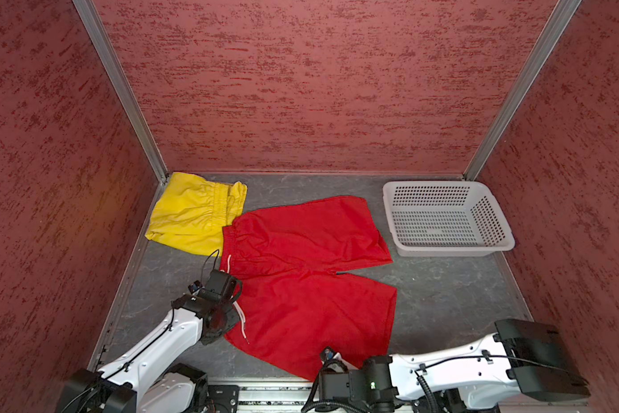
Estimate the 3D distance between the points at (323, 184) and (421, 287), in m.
0.498
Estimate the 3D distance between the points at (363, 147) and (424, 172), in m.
0.302
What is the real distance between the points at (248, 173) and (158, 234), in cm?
40.0
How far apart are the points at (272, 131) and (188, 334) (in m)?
0.740
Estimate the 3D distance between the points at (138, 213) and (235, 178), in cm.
35.5
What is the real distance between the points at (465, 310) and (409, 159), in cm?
56.7
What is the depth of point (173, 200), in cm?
110.9
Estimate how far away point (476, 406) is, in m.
0.614
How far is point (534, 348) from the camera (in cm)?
47.1
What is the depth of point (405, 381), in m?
0.507
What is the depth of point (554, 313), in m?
0.865
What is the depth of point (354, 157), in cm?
121.3
